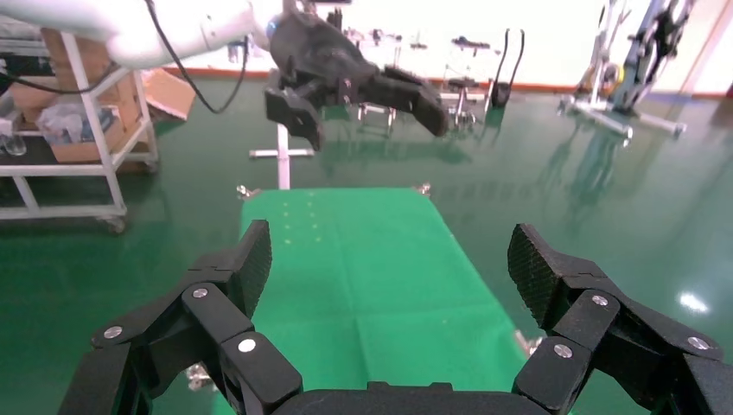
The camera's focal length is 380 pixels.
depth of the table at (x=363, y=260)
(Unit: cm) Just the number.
104.5
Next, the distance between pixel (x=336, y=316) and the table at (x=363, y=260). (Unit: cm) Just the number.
20.9
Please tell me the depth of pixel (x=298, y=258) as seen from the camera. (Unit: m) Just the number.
1.056
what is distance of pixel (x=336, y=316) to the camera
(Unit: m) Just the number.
0.877
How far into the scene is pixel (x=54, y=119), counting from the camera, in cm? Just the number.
175.5
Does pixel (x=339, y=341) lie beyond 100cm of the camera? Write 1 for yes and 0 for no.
0
